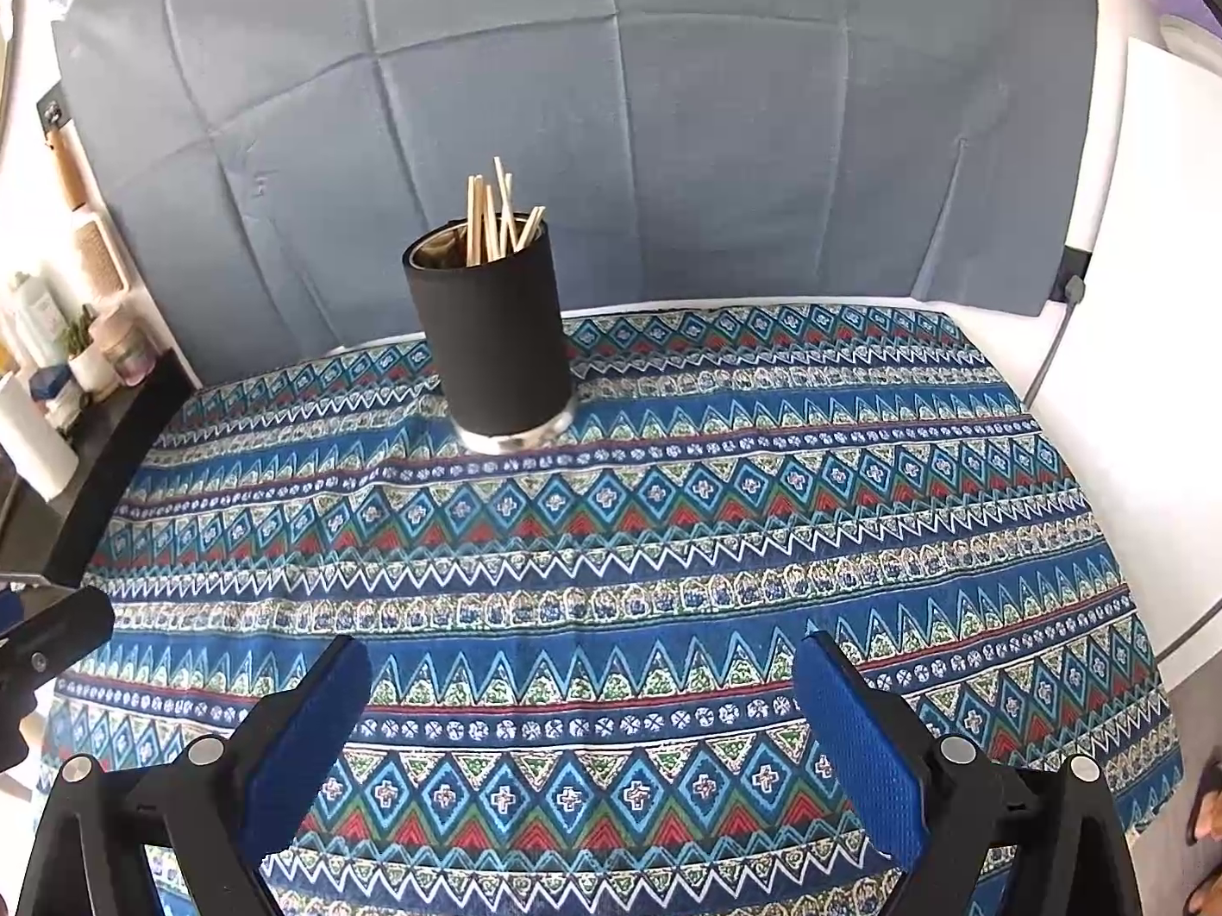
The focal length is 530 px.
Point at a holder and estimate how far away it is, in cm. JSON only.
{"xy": [495, 341], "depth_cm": 36.3}
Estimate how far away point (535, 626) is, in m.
0.332
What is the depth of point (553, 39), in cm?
32.6
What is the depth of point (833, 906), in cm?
19.4
